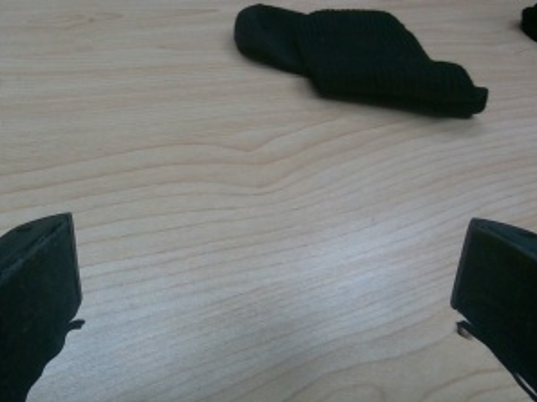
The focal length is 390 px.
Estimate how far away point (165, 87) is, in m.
0.224
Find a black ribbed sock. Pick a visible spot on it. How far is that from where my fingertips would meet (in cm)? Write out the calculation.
Where the fingertips would meet: pixel (263, 243), depth ≈ 11.4 cm
Black ribbed sock: pixel (353, 49), depth ≈ 23.3 cm
Ahead = object depth - fingertip depth = 23.3 - 11.4 = 11.9 cm
Right of the fingertips ≈ 6.4 cm
Down from the fingertips ≈ -10.8 cm
Straight-line distance = √(ahead² + right² + down²) = √(11.9² + 6.4² + (-10.8)²) = 17.3 cm
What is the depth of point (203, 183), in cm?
17.6
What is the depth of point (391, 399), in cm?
12.1
